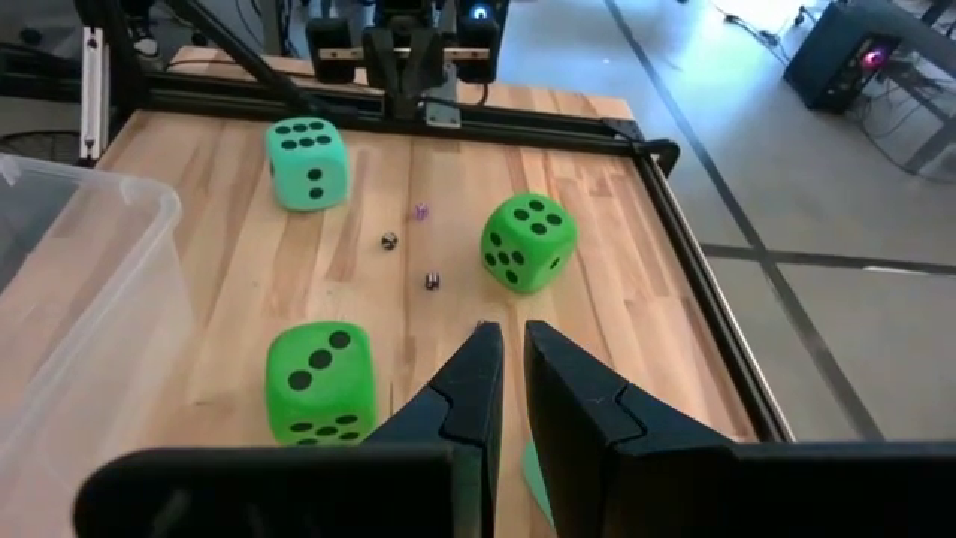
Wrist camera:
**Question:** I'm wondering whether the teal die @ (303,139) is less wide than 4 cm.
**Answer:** No

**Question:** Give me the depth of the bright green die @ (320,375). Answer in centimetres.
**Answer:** 36.3

